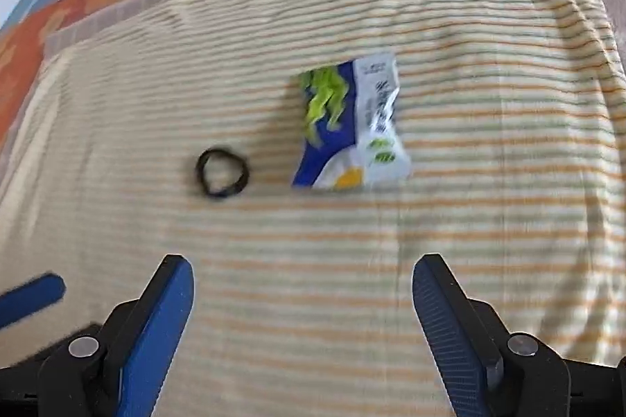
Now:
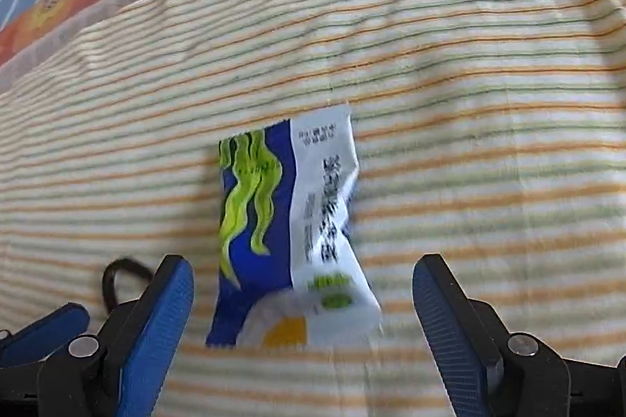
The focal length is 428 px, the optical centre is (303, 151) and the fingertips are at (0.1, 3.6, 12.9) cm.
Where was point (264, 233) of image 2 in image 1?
[338, 118]
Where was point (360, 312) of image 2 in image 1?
[399, 165]
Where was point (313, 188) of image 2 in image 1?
[370, 96]
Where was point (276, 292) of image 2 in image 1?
[344, 150]
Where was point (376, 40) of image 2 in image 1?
[413, 18]
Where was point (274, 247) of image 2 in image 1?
[344, 125]
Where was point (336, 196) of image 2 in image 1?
[385, 100]
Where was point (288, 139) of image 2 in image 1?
[352, 71]
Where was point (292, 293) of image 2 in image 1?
[356, 150]
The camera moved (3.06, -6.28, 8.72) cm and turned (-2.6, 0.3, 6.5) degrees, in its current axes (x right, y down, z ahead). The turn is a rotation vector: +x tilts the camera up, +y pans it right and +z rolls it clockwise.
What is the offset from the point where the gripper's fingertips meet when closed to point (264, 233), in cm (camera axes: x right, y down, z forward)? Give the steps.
Match in image 1: (338, 118)
Lens distortion: small
Without the rotation = (338, 118) rotated by (2.6, -0.3, -6.5) degrees = (331, 95)
Parallax in y = 95 − 233 = -138 px
Pixels from centre = 95 − 151 = -56 px
Depth = (focal length × move down − pixels from centre × move ahead) / parallax = (428 × (-6.28) − (-56) × 8.72) / (-138) = (-2687.84 − (-488.32)) / (-138) = -2199.52 / (-138) = 15.9 cm
Right of the camera = (x − centre x) × depth / focal length = (264 − 303) × 15.9 / 428 = -1.4 cm
Down from the camera = (y − centre y) × depth / focal length = (233 − 151) × 15.9 / 428 = 3.0 cm
From the fingertips = (right, down, depth) − fingertips = (-1.4, 3.0, 15.9) − (0.1, 3.6, 12.9) = (-1.5, -0.6, 3.0) cm
Between the fingers? no
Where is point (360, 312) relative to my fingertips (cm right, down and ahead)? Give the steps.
Match in image 1: (399, 165)
Lens distortion: small
Without the rotation = (399, 165) rotated by (2.6, -0.3, -6.5) degrees = (397, 135)
Parallax in y = 135 − 312 = -177 px
Pixels from centre = 135 − 151 = -16 px
Depth = (focal length × move down − pixels from centre × move ahead) / parallax = (428 × (-6.28) − (-16) × 8.72) / (-177) = (-2687.84 − (-139.52)) / (-177) = -2548.32 / (-177) = 14.4 cm
Right of the camera ≈ 2.1 cm
Down from the camera ≈ 5.8 cm
From the fingertips = (right, down, depth) − fingertips = (2.1, 5.8, 14.4) − (0.1, 3.6, 12.9) = (2.0, 2.2, 1.5) cm
Between the fingers? no
